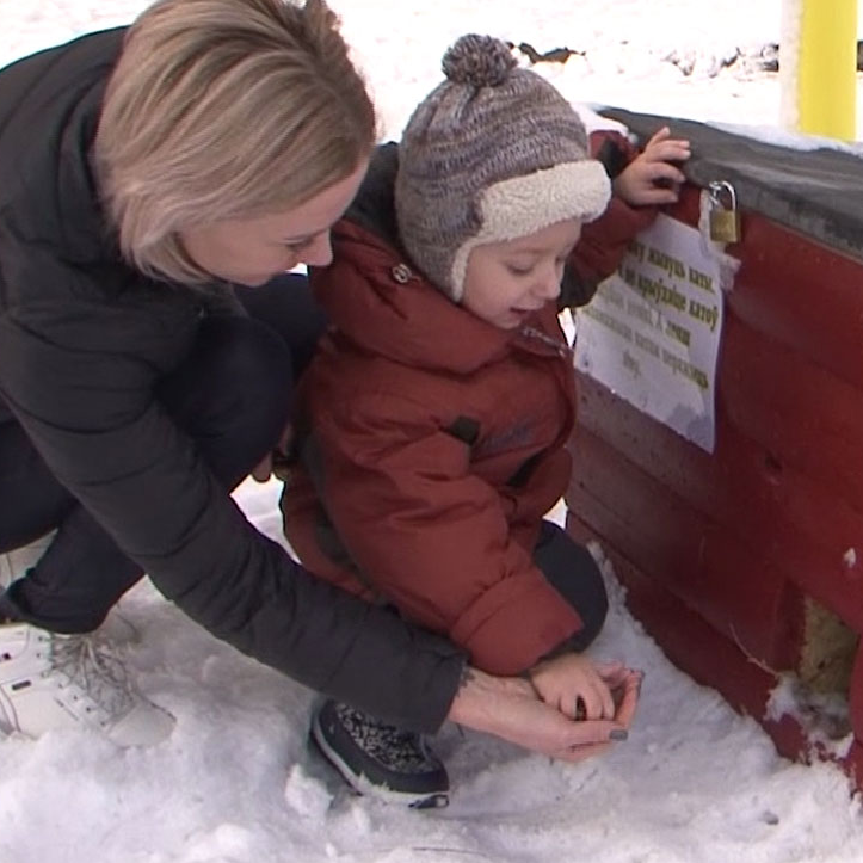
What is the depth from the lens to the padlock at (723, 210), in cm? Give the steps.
Edges: (721, 180), (725, 247)
Real size across the line of sight ≈ 8.8 cm
Size in pixels = √((725 - 721)² + (247 - 180)²) = 67 px
Focal length ≈ 1760 px
Distance from the camera = focal length × real size / size in pixels = 1760 × 8.8 / 67 = 231.2 cm
